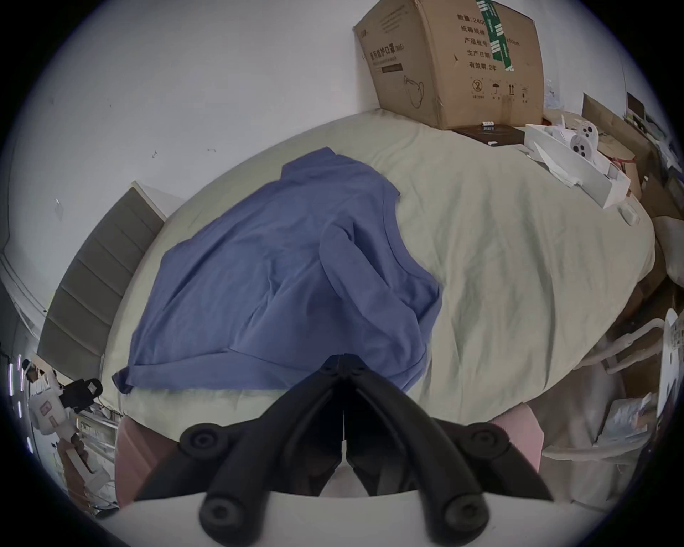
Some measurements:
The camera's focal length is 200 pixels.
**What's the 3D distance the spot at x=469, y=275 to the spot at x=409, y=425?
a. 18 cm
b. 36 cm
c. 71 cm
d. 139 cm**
a.

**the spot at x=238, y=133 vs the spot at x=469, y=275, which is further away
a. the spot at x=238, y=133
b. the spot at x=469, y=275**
a.

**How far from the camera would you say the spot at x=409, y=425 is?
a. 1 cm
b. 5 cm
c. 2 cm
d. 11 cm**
b.

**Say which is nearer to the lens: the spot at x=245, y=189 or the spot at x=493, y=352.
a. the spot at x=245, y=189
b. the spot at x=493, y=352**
b.

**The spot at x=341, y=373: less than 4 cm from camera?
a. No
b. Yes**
a.

